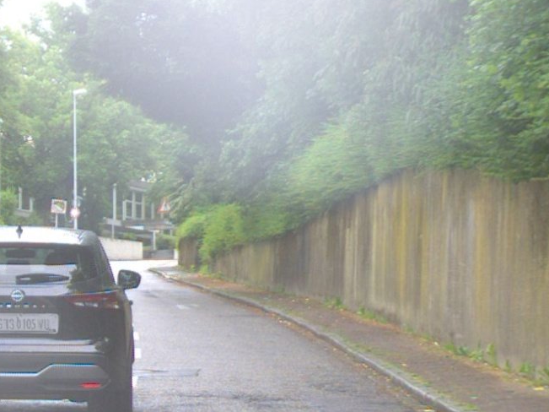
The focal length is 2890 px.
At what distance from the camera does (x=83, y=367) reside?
21.6 meters

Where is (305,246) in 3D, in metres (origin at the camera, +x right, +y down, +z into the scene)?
(0.78, 1.02, 72.01)

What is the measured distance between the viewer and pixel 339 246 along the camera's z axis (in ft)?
206

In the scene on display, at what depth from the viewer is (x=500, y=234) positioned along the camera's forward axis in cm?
3469

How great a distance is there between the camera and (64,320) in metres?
21.6

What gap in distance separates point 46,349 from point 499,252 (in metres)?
13.9

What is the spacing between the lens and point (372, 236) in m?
54.8

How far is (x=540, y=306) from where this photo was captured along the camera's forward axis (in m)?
30.1

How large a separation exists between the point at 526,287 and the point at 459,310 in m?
7.84

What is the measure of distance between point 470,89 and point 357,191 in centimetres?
2322

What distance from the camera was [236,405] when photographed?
26324mm

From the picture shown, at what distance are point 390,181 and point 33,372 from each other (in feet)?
92.2

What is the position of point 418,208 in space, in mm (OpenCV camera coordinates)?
(2288, 49, 45964)

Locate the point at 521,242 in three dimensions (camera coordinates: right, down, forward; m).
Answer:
(2.76, 0.41, 32.40)

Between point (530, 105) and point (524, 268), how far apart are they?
669cm

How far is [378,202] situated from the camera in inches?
2121

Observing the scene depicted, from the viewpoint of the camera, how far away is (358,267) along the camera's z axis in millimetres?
58331
